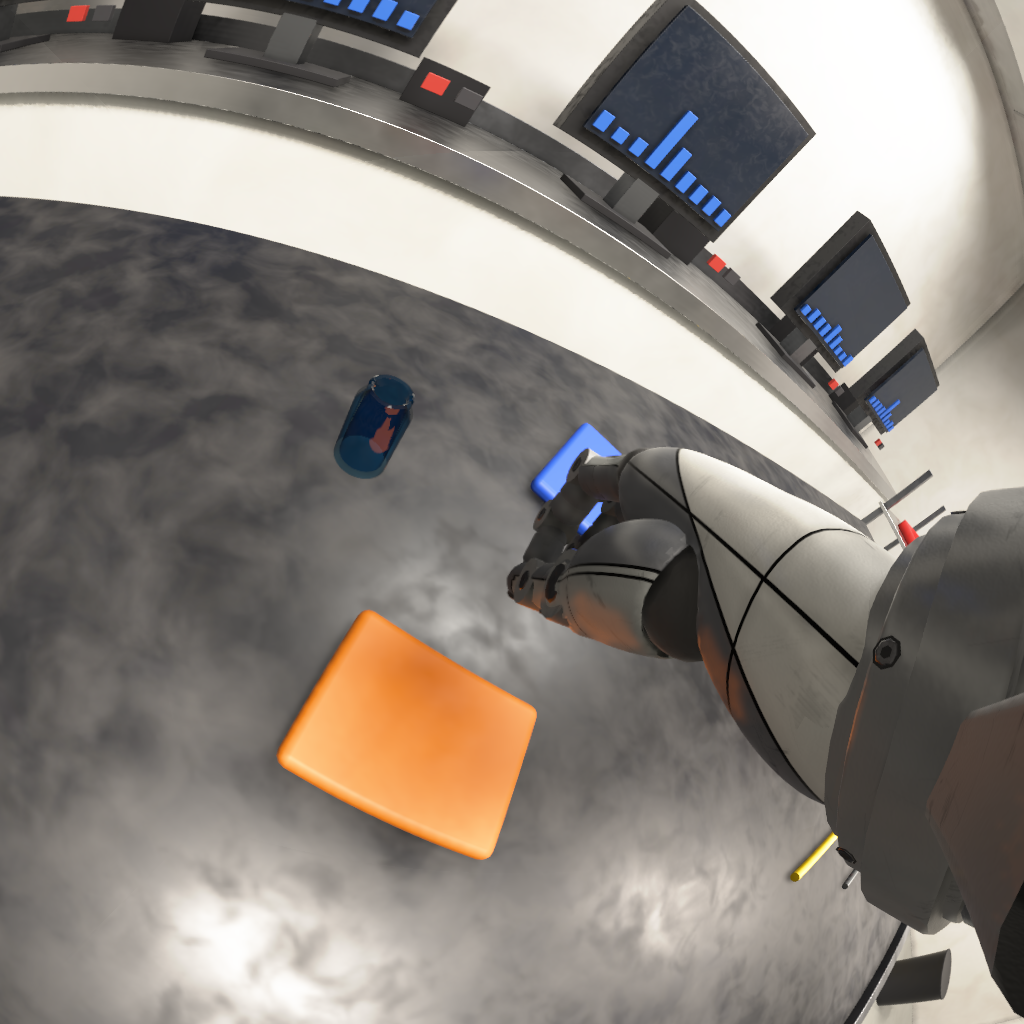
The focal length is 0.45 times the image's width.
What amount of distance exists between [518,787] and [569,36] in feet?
5.890

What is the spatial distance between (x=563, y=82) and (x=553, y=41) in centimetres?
15.8

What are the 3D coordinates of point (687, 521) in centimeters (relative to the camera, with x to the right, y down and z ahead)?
(3.5, 0.2, 8.8)

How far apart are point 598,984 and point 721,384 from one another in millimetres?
1415

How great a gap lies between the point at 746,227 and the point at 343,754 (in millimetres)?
2206

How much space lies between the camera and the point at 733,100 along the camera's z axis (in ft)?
2.229

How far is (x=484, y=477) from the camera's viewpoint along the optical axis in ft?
1.094

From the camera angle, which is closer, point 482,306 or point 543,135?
point 482,306

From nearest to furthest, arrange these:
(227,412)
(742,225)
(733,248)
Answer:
(227,412) → (742,225) → (733,248)

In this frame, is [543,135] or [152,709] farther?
[543,135]

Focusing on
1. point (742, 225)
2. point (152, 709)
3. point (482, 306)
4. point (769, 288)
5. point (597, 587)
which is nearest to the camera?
point (597, 587)

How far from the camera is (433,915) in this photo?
15.1cm

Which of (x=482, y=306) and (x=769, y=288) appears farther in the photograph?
(x=769, y=288)

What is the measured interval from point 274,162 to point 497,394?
69.7 centimetres

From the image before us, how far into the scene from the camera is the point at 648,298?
988mm

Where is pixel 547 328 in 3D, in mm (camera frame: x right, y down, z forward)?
(84, -436, 1032)

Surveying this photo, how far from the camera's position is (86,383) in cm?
18.8

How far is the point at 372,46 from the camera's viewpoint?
84.1cm

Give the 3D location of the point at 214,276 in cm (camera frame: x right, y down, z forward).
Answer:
(-24.8, -19.7, 29.3)

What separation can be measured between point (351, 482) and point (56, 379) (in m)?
0.214

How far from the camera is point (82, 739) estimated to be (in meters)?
0.113

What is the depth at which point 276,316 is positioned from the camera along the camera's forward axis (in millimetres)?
308

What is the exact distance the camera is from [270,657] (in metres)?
0.186
